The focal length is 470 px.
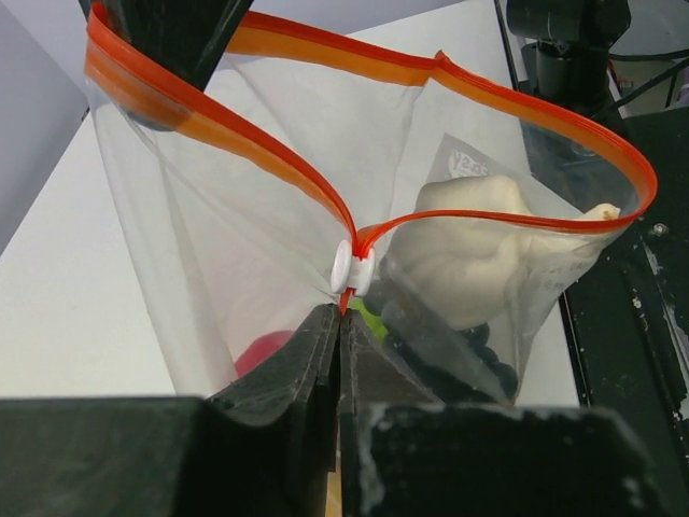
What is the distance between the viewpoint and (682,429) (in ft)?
0.906

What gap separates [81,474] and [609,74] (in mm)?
555

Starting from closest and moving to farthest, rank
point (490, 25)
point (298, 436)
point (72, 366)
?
1. point (298, 436)
2. point (72, 366)
3. point (490, 25)

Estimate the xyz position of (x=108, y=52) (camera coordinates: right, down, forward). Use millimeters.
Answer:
(-54, -47, 107)

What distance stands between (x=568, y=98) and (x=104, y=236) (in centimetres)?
55.7

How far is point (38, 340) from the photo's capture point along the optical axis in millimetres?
525

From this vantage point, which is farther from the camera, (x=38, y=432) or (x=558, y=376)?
(x=558, y=376)

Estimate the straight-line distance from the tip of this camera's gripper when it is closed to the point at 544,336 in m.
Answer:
0.244

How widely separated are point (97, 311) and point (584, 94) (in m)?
0.551

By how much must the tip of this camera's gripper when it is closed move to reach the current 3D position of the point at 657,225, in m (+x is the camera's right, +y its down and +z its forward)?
(0.246, -0.044, 0.208)

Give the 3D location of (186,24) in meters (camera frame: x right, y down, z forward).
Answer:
(-0.038, -0.056, 0.113)

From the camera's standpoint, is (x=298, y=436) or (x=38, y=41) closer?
(x=298, y=436)

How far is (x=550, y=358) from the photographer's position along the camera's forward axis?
329 millimetres

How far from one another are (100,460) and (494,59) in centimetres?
60.5

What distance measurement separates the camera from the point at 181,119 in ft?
0.362

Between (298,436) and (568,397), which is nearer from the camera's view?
(298,436)

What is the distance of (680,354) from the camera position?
0.299 meters

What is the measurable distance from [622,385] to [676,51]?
0.359m

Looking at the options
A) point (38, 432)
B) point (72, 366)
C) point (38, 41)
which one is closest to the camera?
point (38, 432)

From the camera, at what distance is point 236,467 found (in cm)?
4.4

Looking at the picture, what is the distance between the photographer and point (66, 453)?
1.22 inches

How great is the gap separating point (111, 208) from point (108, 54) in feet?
1.918

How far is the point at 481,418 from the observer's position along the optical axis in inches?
1.25

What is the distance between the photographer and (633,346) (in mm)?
314

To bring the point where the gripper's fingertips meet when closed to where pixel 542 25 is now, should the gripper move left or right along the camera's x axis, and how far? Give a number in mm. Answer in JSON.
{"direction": "right", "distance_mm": 162}

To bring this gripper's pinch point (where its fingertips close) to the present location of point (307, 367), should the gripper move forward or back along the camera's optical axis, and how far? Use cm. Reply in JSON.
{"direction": "back", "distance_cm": 5.8}

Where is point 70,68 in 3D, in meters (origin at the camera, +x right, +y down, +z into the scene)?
(-0.482, -0.334, 0.829)
